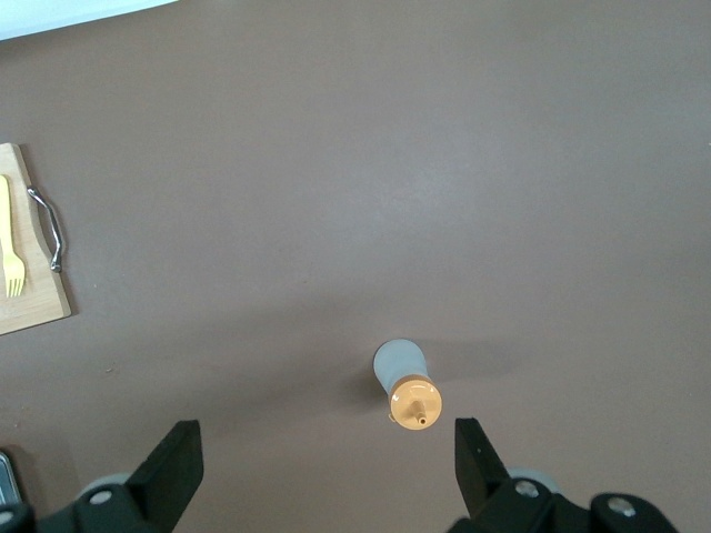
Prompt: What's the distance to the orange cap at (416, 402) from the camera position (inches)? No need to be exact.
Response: 17 in

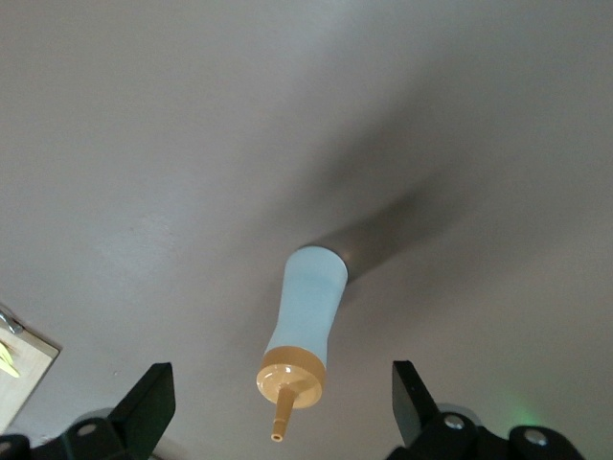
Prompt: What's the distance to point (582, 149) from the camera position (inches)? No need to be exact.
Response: 12 in

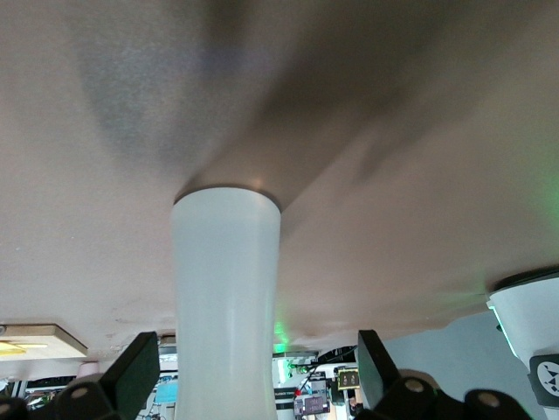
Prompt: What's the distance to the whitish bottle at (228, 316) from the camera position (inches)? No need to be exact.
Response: 7 in

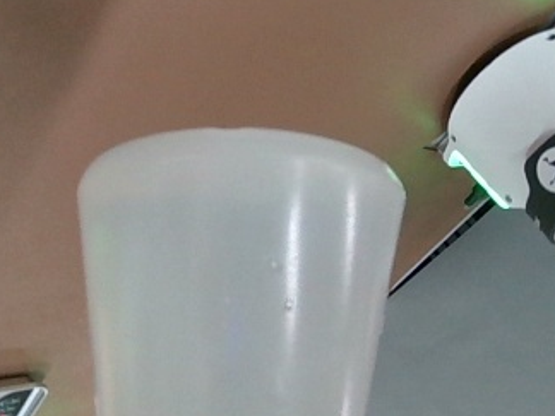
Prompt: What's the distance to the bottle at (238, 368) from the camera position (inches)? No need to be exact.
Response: 5 in

